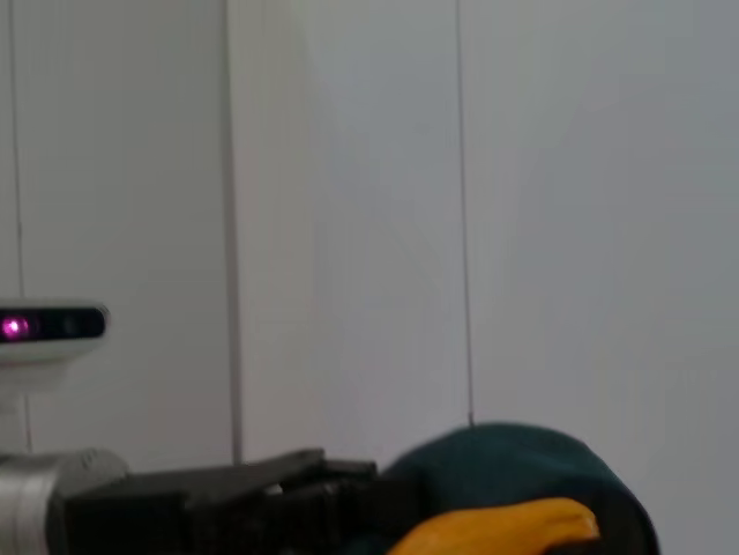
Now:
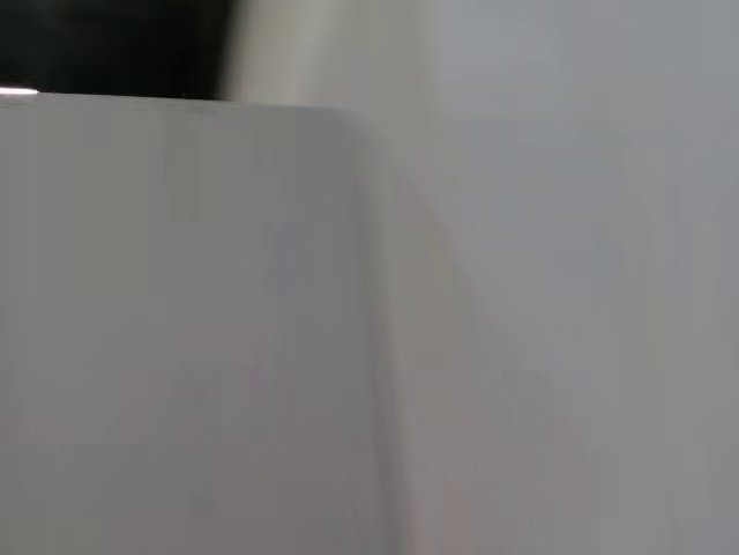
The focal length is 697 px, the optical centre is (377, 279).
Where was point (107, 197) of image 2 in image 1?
out of view
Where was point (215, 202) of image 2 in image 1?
out of view
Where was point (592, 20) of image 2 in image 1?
out of view
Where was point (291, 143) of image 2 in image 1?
out of view
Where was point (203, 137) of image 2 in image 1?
out of view
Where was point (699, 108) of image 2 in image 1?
out of view
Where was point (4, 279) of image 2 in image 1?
out of view
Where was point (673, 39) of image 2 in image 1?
out of view
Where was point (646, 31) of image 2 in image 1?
out of view
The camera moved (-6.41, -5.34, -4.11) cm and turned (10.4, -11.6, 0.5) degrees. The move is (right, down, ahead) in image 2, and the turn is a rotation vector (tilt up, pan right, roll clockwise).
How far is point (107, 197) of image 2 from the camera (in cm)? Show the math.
Match in image 1: out of view, so can't triangulate
Depth by eye: about 95.3 cm
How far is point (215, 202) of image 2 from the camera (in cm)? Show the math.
Match in image 1: out of view, so can't triangulate
Depth by eye: about 99.9 cm
